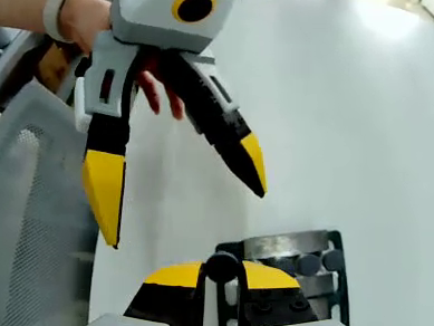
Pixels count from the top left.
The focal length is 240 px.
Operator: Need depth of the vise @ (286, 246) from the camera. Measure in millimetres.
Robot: Approximately 197 millimetres.
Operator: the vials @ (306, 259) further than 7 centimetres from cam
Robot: Yep
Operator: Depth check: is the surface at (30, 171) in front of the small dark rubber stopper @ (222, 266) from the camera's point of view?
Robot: Nope
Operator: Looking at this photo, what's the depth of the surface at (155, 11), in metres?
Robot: Around 0.119 metres.
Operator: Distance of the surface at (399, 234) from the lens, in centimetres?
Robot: It's roughly 21.7 centimetres from the lens.
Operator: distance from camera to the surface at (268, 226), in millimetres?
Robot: Somewhere near 248 millimetres.
